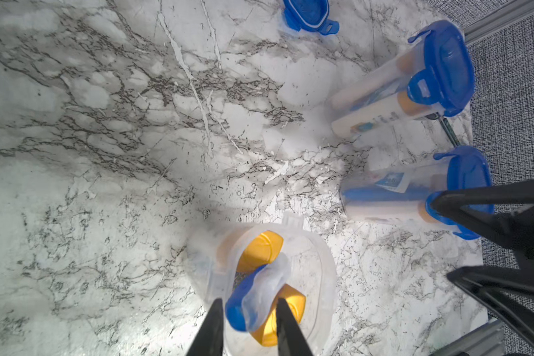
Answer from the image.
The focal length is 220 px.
1. Check the distance from my fingertips to the loose blue lid at x=307, y=3.
0.389 meters
